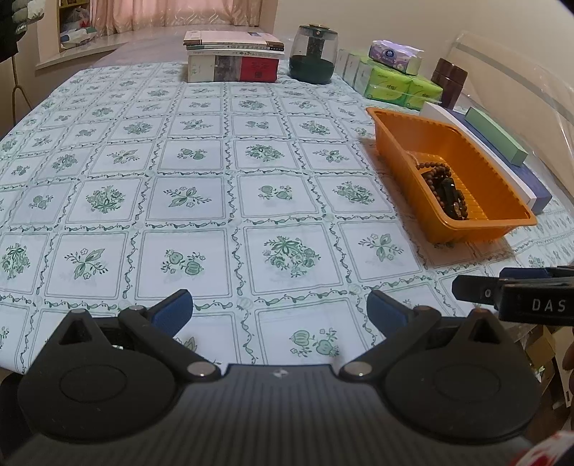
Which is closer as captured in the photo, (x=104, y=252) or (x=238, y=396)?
(x=238, y=396)

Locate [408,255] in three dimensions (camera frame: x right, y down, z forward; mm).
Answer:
(137, 30, 263)

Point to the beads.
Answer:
[437,198]

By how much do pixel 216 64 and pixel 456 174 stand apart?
55.5cm

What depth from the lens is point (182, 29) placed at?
132.6 centimetres

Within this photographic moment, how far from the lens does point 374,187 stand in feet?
1.098

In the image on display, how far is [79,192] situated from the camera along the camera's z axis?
250 millimetres

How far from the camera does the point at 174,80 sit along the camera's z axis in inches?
20.85

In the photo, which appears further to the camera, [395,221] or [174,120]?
[174,120]

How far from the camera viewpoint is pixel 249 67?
54.6 cm

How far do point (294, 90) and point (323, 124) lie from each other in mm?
175

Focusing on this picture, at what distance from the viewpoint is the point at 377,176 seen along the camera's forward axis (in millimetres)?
355

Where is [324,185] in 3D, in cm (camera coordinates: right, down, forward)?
(5.5, -5.1, 32.4)

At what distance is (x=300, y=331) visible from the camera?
0.196 meters

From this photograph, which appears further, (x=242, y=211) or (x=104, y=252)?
(x=242, y=211)

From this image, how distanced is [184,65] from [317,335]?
758 millimetres

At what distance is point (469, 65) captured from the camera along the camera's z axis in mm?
1145

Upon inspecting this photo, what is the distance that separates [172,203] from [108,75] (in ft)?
1.988
